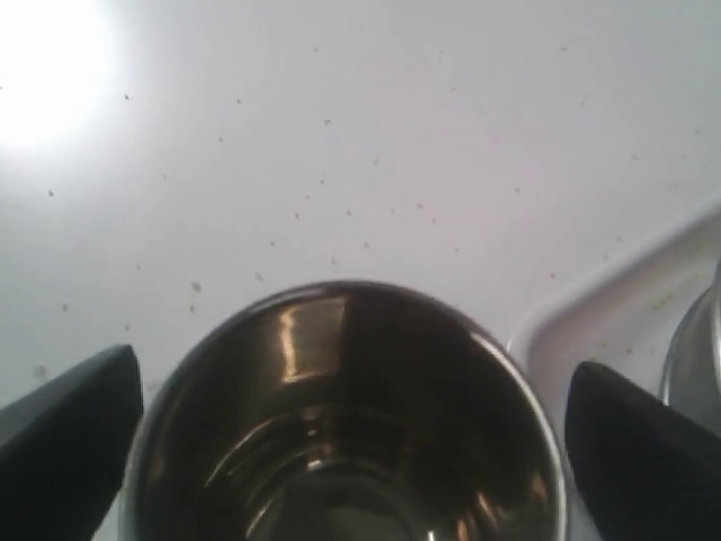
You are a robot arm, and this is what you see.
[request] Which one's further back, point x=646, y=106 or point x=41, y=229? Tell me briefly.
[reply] Point x=646, y=106, by depth.
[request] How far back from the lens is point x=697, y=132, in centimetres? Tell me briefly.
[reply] Estimated at 25.1 cm.
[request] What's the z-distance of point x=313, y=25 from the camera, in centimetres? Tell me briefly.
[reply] Roughly 30.4 cm from the viewpoint.
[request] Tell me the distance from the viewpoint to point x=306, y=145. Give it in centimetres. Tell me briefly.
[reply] Somewhere near 24.1 cm.
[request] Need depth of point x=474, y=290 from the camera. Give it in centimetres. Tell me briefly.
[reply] Estimated at 19.2 cm.
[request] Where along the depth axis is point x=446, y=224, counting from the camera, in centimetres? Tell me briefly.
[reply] Point x=446, y=224 sits about 21.1 cm away.
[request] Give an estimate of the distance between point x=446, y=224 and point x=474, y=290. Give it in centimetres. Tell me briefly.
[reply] About 3.1 cm apart.
